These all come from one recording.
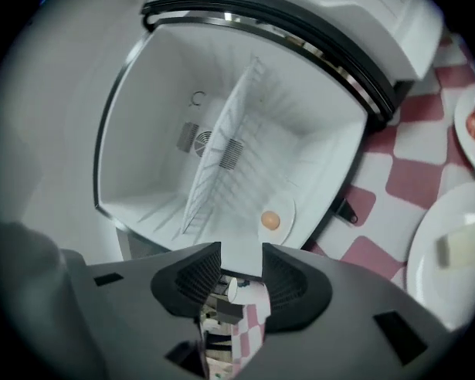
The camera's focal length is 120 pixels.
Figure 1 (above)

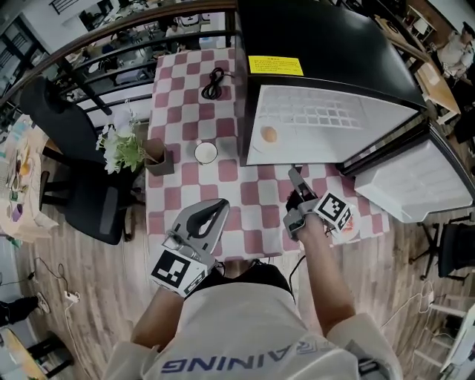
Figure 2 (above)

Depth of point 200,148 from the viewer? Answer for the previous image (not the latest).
33.1 cm
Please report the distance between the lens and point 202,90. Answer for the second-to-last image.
28.3 cm
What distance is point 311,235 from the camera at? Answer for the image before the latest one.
23.3 cm
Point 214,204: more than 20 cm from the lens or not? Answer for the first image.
yes
